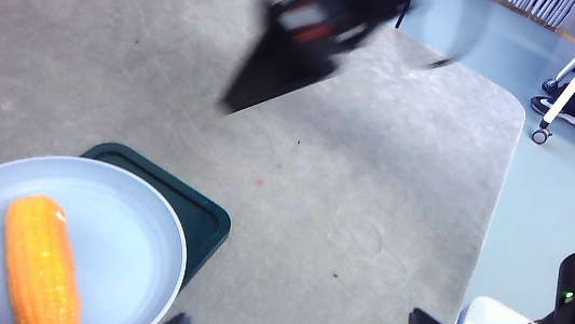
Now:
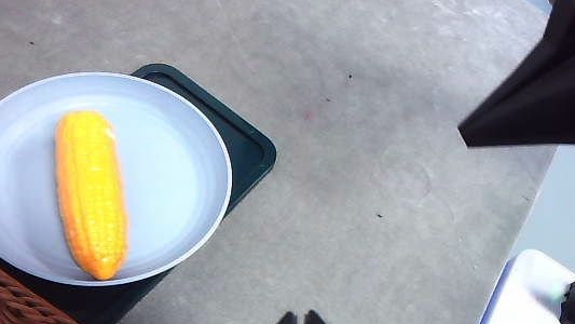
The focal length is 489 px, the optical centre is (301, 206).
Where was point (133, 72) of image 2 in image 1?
[83, 153]
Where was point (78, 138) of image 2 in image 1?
[27, 224]
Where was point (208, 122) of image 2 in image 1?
[160, 196]
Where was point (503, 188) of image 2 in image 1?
[450, 239]
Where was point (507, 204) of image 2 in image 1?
[456, 254]
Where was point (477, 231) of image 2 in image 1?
[430, 283]
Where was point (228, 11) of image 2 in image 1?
[177, 88]
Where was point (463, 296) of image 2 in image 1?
out of view
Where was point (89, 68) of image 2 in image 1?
[39, 151]
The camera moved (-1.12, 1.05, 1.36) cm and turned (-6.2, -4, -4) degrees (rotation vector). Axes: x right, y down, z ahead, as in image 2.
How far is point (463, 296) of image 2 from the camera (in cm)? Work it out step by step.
Match in image 1: out of view, so can't triangulate
Estimated depth: about 46.1 cm
